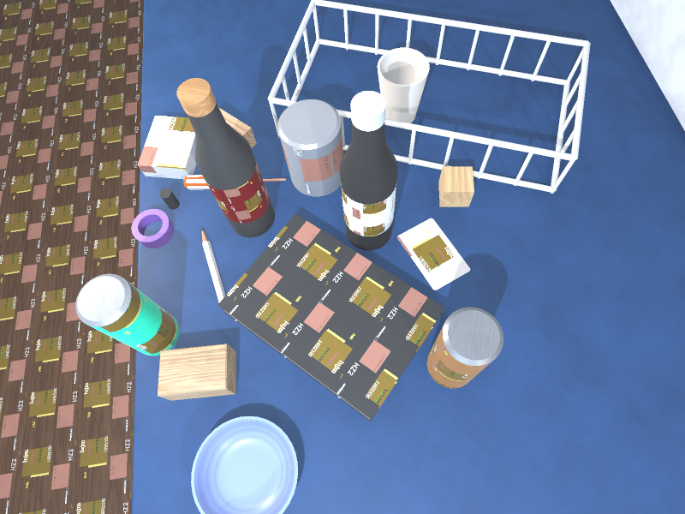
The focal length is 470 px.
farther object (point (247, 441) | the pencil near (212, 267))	The pencil near (212, 267).
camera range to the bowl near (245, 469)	501 mm.
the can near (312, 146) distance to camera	539 mm.
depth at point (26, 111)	1979 mm.
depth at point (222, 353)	515 mm.
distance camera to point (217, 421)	526 mm.
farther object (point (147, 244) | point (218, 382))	Point (147, 244).
